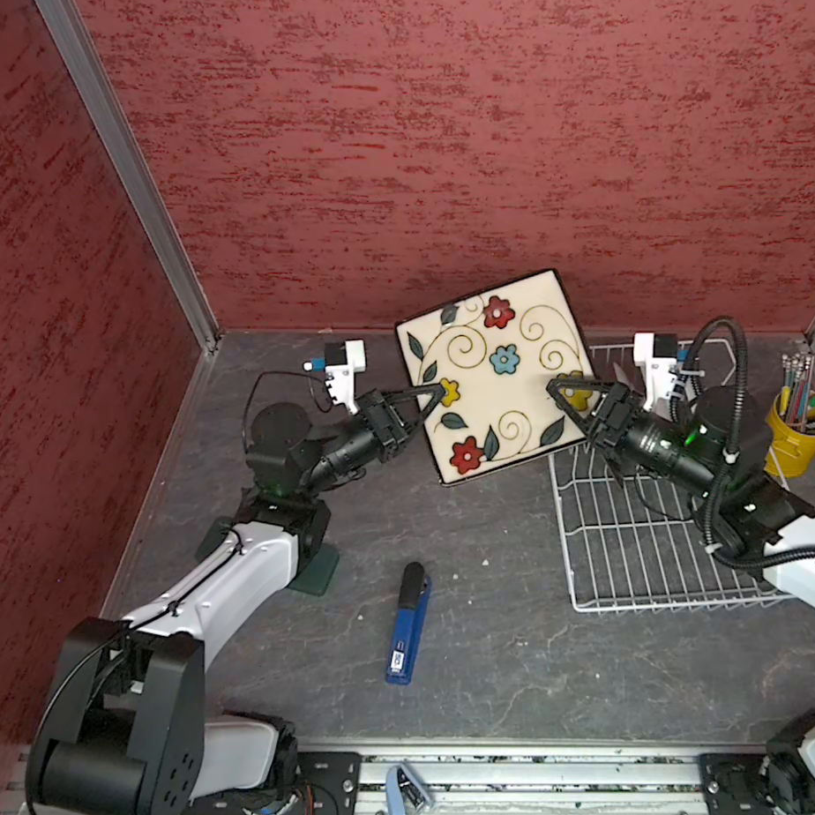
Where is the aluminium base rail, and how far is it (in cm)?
(413, 810), 73.2 cm
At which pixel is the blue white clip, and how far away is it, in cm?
(407, 794), 73.0 cm
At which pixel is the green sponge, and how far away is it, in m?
(317, 585), 0.905 m
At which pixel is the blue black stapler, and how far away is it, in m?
(413, 601), 0.855 m
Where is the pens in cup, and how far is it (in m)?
(803, 407), 0.999 m
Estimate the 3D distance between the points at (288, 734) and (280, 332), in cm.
77.6
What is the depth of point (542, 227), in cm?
108.5
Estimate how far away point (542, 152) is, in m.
0.976
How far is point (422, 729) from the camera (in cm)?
79.2
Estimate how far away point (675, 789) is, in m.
0.765
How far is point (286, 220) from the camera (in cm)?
108.7
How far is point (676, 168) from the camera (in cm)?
101.5
